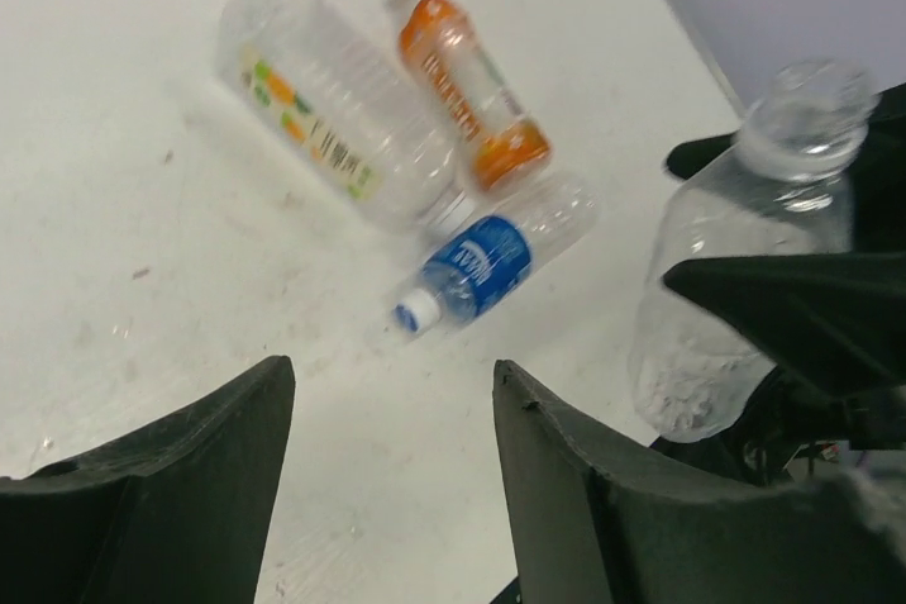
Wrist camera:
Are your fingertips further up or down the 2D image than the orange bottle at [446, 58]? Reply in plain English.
In the 2D image, the fingertips appear further down.
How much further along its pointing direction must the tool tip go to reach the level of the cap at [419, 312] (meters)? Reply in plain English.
To be level with the cap at [419, 312], the gripper must still advance 0.181 m.
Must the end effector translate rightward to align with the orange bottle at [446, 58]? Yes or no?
Yes
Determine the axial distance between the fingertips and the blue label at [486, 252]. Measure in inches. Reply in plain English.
Projected onto the approach axis, the distance from the fingertips to the blue label at [486, 252] comes to 8.6 in.
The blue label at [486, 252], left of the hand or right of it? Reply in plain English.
In the photo, the blue label at [486, 252] is found to the right of the gripper.
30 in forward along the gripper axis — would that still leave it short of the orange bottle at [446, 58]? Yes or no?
No
